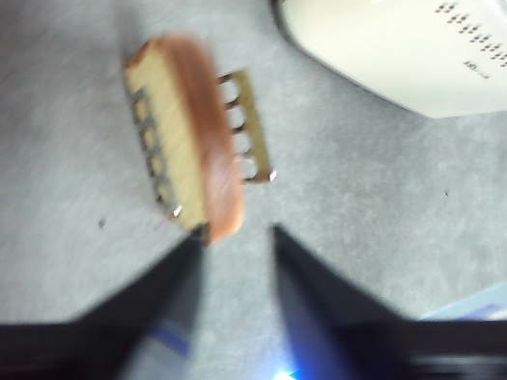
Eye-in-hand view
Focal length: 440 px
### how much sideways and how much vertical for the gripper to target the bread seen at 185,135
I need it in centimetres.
left by 2.7 cm; up by 0.2 cm

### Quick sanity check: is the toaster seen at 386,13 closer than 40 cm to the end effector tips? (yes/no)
yes

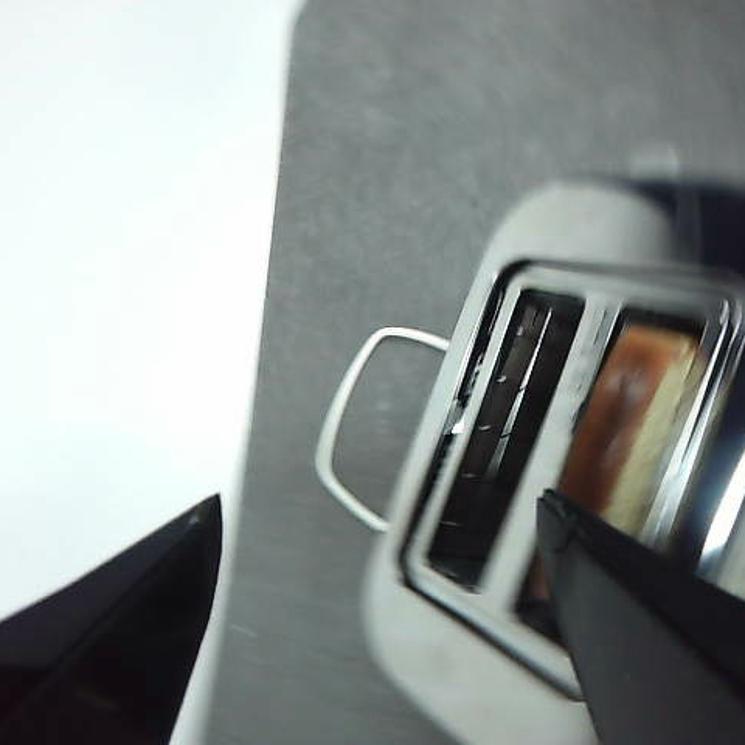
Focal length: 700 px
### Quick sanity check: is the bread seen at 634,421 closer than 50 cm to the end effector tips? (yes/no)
yes

